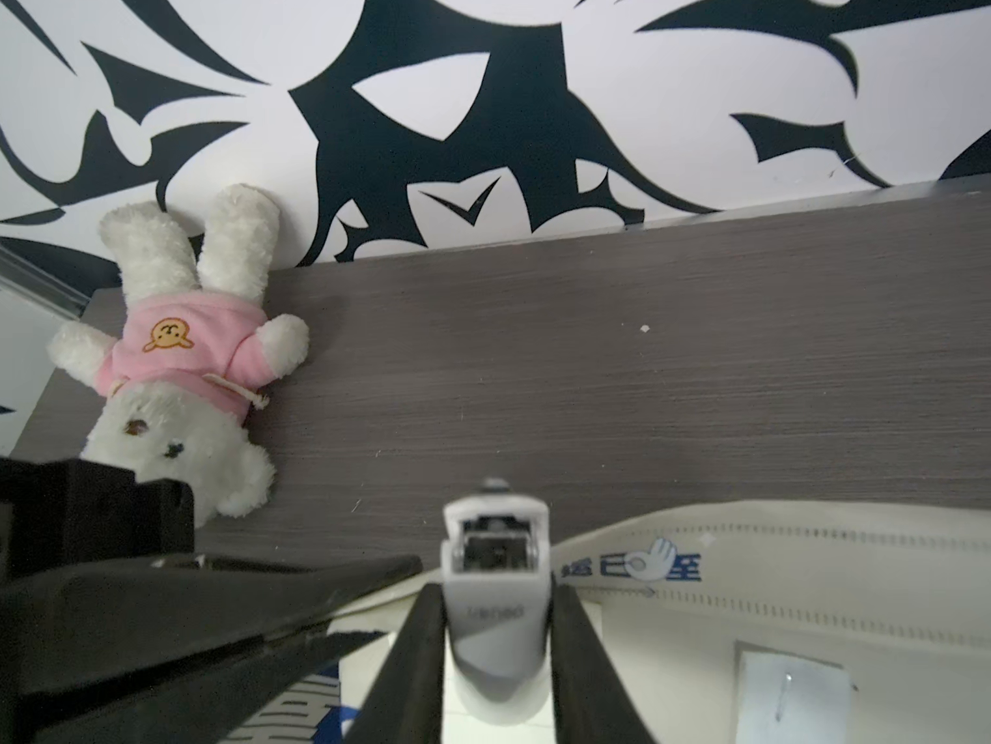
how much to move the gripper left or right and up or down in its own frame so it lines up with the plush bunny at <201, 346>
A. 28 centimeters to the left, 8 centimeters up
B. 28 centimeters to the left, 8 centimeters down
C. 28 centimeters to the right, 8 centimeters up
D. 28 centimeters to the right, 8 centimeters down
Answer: B. 28 centimeters to the left, 8 centimeters down
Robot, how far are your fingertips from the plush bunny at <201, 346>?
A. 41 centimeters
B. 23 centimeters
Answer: A. 41 centimeters
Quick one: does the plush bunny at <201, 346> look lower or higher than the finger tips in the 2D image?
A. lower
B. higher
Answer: B. higher
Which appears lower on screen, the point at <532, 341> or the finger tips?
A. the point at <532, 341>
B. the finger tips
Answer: B. the finger tips
